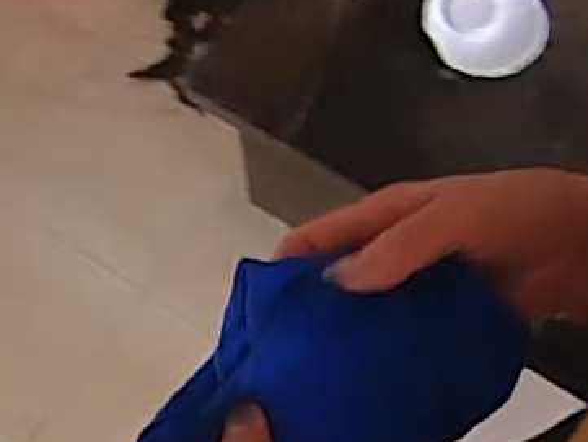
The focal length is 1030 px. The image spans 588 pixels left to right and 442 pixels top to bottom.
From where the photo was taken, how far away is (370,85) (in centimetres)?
74.6

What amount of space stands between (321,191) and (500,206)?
365 millimetres

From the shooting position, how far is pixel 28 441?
122.6cm

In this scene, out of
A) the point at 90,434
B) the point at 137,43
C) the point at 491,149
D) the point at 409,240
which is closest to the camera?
the point at 409,240

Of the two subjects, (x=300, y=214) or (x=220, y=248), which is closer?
(x=300, y=214)

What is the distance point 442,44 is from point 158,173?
671 mm

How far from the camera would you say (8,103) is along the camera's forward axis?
137.3 centimetres

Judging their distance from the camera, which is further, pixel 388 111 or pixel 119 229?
pixel 119 229

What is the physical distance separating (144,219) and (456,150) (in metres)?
0.686

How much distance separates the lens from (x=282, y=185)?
32.28 inches

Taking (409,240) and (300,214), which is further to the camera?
(300,214)

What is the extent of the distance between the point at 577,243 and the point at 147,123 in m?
1.008

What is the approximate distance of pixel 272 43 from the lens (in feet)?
2.526

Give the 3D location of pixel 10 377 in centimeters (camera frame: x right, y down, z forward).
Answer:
(-34.1, 18.9, 126.3)

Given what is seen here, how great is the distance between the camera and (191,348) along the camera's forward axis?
1.247m

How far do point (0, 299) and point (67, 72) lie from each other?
1.027ft

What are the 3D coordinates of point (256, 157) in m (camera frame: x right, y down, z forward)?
(-0.029, -0.050, 0.820)

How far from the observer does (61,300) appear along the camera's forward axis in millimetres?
1308

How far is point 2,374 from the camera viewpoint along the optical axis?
4.147ft

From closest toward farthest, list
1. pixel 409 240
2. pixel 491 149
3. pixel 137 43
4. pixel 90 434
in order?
pixel 409 240, pixel 491 149, pixel 90 434, pixel 137 43

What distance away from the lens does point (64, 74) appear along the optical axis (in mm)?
1389

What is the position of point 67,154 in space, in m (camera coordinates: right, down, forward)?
(-0.292, -0.087, 1.356)

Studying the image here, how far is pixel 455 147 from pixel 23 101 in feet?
2.638
